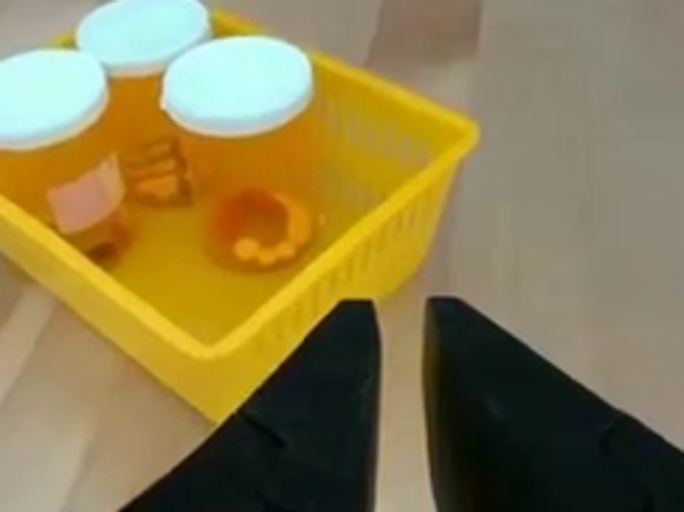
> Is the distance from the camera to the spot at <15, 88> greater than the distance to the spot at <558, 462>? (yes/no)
Yes
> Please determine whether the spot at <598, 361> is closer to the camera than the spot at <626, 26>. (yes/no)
Yes
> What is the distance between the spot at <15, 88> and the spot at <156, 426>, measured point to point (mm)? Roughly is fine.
111 mm
